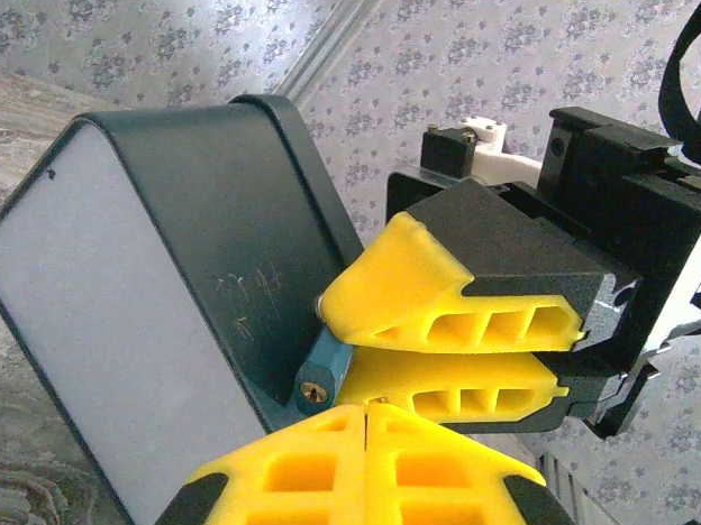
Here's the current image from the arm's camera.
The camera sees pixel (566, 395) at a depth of 125 millimeters.
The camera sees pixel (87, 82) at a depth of 524 millimeters.
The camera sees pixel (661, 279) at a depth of 108 millimeters.
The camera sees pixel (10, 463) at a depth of 201 millimeters.
